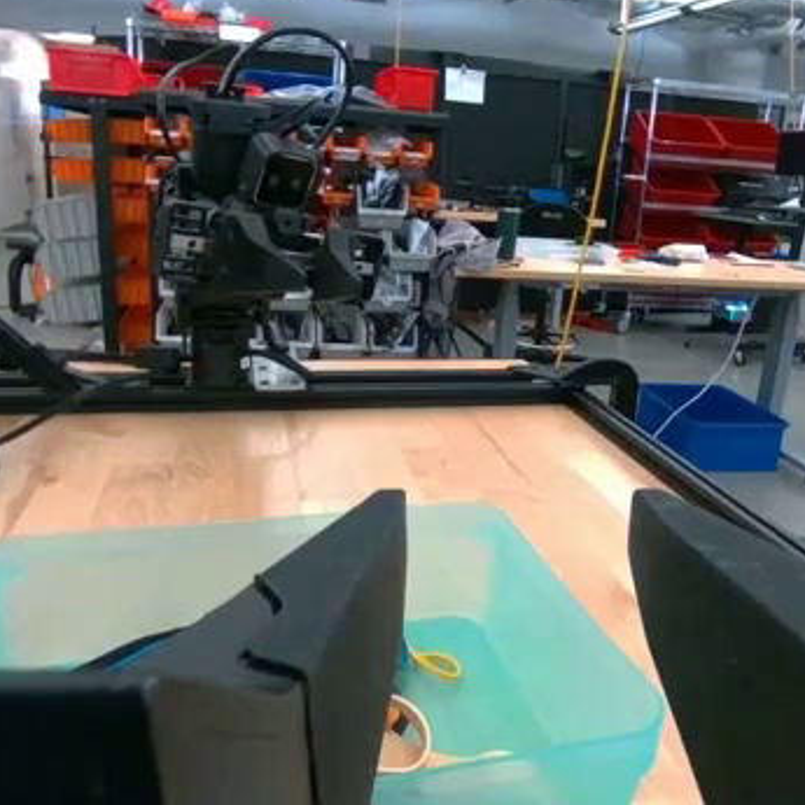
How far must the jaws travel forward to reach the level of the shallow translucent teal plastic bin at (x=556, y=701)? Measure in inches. 7.1 in
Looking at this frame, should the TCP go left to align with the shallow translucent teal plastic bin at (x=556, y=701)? no
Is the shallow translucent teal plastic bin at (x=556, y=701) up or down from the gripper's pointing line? down
